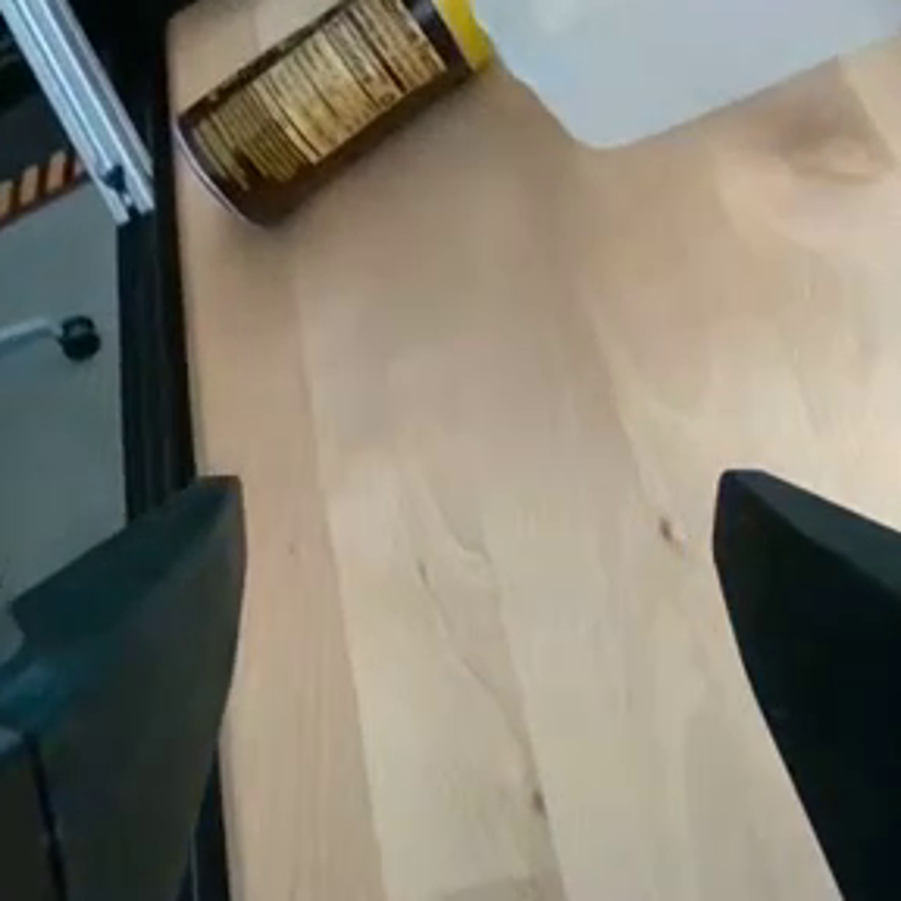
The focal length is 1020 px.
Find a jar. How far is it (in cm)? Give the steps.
Location: (323, 76)
Edge pixels: (298, 30), (382, 143)
Size in the image = sqrt((382 - 298)^2 + (143 - 30)^2) = 141 px
Real size ≈ 4.7 cm
Depth = focal length * real size / size in the image = 1020 * 4.7 / 141 = 34.0 cm
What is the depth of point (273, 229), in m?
0.38
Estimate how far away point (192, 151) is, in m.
0.34
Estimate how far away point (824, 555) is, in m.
0.09
